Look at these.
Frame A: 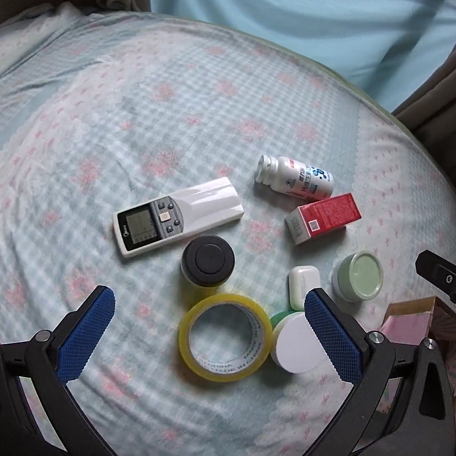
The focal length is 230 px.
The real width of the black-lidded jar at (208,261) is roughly 0.055m.
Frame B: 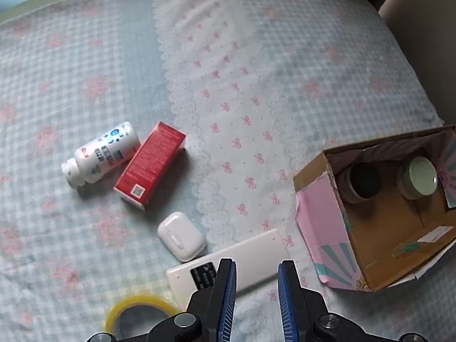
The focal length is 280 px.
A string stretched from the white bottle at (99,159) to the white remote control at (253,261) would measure 0.234m.
